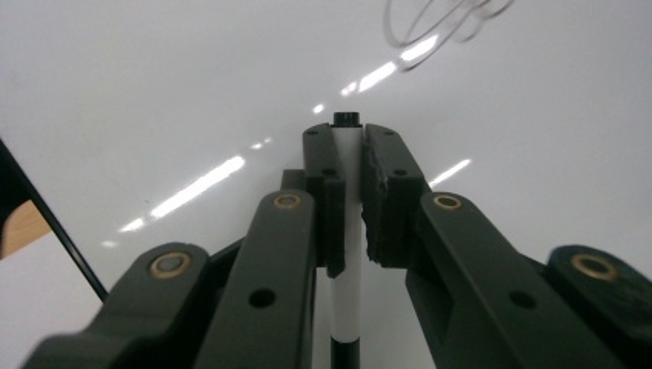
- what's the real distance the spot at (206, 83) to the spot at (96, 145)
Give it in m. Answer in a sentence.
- The direct distance between the spot at (206, 83) and the spot at (96, 145) works out to 0.046 m.
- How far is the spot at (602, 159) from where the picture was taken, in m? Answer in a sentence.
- The camera sees the spot at (602, 159) at a depth of 0.147 m.
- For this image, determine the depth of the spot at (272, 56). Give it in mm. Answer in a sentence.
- Measured from the camera, the spot at (272, 56) is 134 mm away.
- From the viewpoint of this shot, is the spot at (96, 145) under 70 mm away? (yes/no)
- No
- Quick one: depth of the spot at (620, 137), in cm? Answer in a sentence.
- The spot at (620, 137) has a depth from the camera of 14.8 cm.
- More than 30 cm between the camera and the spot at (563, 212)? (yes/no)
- No
